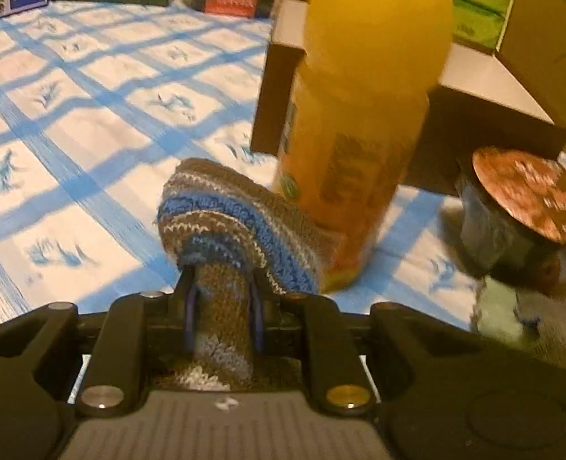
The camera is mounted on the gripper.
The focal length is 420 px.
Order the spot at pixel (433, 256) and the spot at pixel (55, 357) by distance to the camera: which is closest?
The spot at pixel (55, 357)

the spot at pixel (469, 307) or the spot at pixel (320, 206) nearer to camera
The spot at pixel (320, 206)

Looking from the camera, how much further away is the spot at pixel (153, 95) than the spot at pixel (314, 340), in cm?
37.9 centimeters

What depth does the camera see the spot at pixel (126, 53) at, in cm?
54.0 centimeters

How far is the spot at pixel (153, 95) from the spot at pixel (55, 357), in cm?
44.6 centimeters

